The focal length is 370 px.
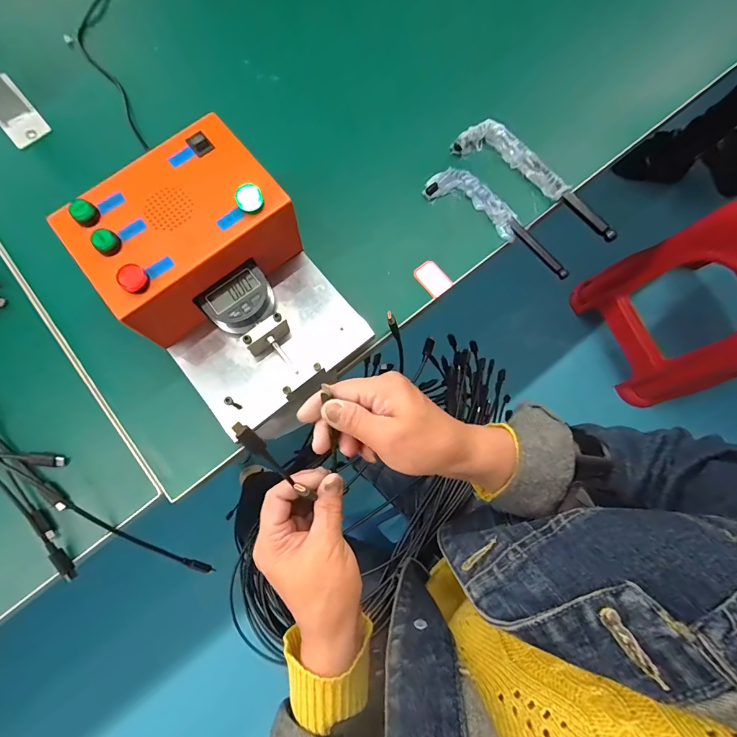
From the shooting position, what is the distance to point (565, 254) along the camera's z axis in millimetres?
1200

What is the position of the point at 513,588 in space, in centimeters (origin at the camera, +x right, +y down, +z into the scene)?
(8.1, 12.5, 20.7)

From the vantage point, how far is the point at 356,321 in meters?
0.322

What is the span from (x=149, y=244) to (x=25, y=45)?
416mm

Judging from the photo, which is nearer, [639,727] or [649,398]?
[639,727]

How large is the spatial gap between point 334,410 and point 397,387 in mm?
46

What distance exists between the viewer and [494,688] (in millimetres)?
190

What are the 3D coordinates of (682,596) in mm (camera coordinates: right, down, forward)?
(138, 101, 167)

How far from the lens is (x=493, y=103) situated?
0.850 meters

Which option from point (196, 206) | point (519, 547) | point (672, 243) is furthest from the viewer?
point (672, 243)

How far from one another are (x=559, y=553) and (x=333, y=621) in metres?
0.142

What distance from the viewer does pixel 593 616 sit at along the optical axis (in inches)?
6.38

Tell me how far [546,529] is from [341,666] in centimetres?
15.4

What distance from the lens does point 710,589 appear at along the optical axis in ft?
0.532

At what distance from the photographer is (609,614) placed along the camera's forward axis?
16.0 cm

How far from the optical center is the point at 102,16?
44.1cm

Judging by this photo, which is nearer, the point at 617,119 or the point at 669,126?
the point at 617,119

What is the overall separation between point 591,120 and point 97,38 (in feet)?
2.888

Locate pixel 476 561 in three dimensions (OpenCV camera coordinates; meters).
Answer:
(0.069, 0.127, 0.240)

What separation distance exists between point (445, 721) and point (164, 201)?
0.359m

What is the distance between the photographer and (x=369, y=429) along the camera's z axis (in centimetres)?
24.6

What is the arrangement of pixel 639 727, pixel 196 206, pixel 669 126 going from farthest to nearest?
pixel 669 126, pixel 196 206, pixel 639 727
